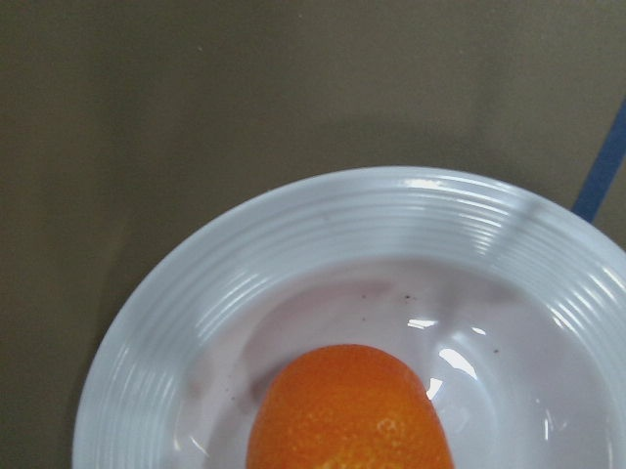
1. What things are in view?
An orange, a white dish, a brownish surface and a blue stripe.
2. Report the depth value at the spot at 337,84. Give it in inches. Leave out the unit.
7.0
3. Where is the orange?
The orange is in the white bowl.
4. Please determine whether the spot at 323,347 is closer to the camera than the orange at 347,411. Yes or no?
No
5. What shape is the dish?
Round, with a ridged rim.
